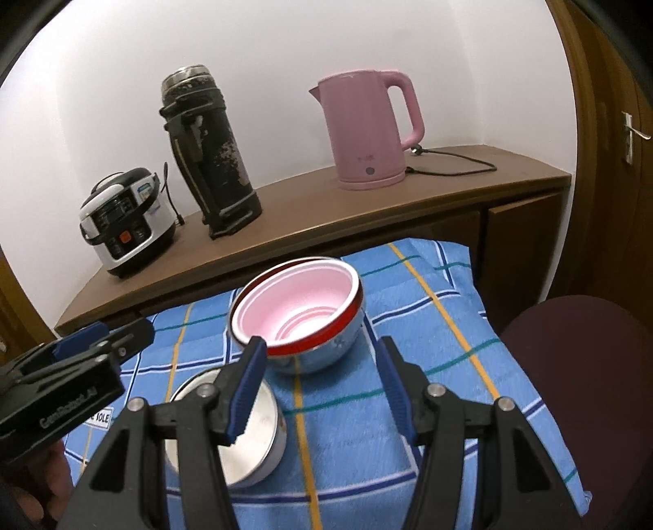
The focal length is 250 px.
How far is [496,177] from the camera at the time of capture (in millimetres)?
380

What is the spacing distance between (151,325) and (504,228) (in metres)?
0.546

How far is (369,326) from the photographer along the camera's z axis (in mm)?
250

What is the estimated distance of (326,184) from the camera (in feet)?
1.733

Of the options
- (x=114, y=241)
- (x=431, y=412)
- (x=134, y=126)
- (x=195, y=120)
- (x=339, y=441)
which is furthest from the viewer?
(x=134, y=126)

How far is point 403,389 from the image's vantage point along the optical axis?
76 millimetres

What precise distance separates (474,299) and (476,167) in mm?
345

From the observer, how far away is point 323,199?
0.448 meters

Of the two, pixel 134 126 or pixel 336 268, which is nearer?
pixel 336 268

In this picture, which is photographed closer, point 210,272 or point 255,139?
point 210,272

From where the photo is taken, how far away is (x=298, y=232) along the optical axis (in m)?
0.358

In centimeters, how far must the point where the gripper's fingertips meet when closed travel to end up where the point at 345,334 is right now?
5.7

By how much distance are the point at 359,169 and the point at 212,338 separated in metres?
0.372

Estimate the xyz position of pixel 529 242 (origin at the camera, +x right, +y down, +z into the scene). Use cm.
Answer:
(48.6, -8.4, 42.1)

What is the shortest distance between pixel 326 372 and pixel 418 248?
226mm

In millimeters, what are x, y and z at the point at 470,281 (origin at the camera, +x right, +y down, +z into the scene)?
(212, 4, 304)

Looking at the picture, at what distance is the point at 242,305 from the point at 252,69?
2.161 ft

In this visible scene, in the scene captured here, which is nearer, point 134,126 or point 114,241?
point 114,241

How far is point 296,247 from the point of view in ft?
1.212

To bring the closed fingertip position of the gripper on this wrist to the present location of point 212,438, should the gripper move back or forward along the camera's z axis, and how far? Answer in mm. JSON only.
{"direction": "back", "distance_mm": 69}

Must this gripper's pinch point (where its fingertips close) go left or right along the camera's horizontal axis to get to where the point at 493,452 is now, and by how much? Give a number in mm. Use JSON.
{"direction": "right", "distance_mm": 50}

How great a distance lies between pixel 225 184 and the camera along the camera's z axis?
393mm

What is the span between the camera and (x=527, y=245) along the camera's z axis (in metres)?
0.425

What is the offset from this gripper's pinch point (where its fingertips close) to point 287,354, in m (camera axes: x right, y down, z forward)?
(-0.023, 0.017, 0.040)

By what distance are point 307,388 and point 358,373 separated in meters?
0.048

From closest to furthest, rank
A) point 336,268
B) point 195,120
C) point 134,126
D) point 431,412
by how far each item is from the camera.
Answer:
point 431,412 < point 336,268 < point 195,120 < point 134,126

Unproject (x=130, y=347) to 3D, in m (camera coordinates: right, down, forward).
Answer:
(-0.111, 0.041, 0.113)
